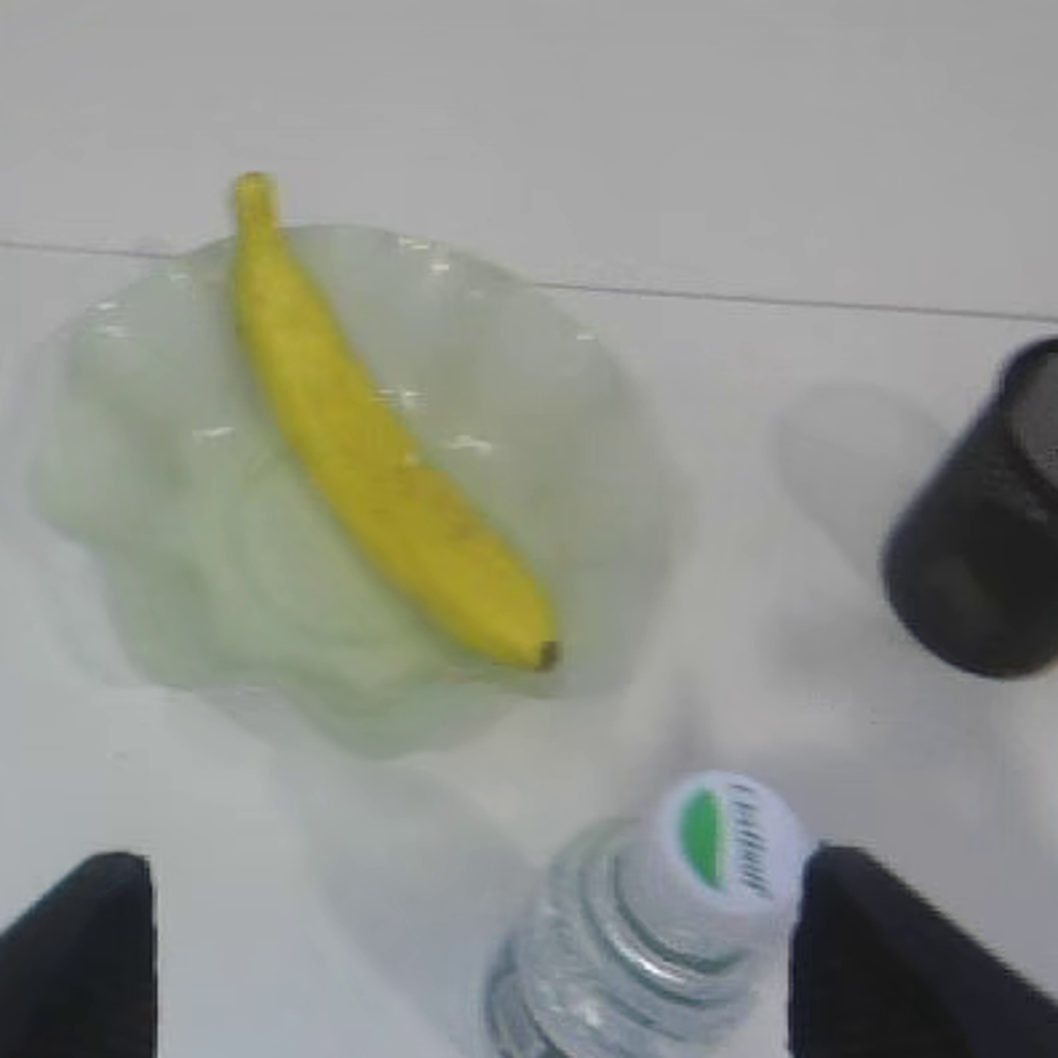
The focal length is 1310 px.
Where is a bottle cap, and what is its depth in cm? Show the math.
Position in the image: (712, 874)
Endpoints: (673, 951), (770, 788)
Size in the image = √((770 − 673)² + (951 − 788)²) = 190 px
Physical size ≈ 4.2 cm
Distance = focal length × physical size ÷ size in the image = 1310 × 4.2 ÷ 190 = 29.0 cm
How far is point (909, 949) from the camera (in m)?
0.097
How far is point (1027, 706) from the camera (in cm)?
50.7
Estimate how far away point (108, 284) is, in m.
0.553
